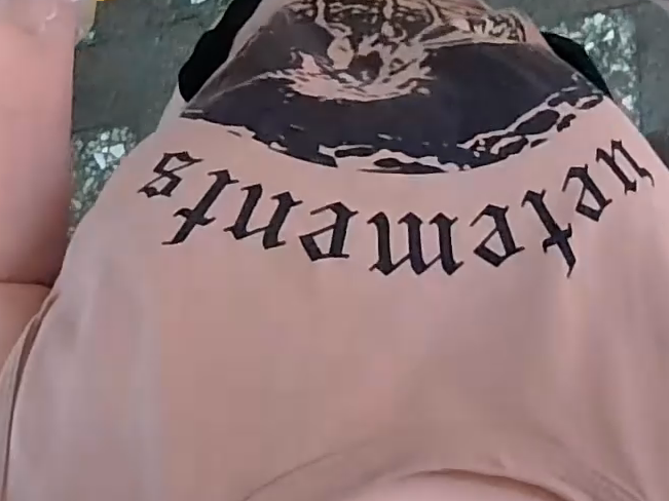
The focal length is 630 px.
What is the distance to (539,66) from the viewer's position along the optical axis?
268 millimetres

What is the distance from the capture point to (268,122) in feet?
0.795

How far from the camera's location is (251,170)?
0.227m

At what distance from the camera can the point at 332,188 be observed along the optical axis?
0.224 metres

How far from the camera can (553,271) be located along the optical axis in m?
0.208

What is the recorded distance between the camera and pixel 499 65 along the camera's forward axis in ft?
0.875

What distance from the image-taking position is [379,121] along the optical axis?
0.243 meters
